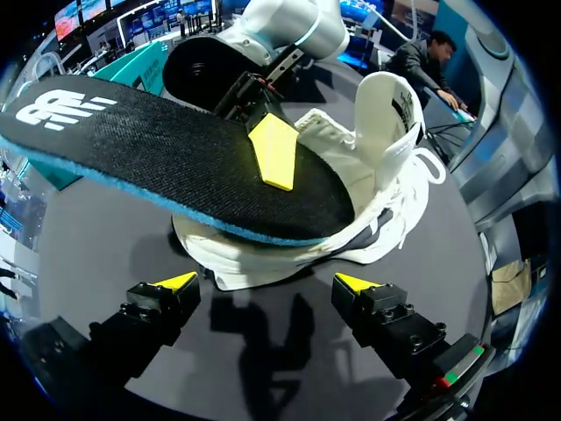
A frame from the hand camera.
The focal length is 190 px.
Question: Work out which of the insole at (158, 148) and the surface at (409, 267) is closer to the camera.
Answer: The insole at (158, 148), I think.

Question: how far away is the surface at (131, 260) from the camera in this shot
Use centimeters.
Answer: The depth is 17.3 cm.

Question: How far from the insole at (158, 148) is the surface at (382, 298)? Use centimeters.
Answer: 11.1 cm or so.

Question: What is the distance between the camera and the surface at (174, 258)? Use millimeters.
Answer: Roughly 181 mm from the viewpoint.

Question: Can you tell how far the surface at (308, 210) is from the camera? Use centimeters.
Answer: About 10.5 cm.

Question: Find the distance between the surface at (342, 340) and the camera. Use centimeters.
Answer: 15.0 cm or so.

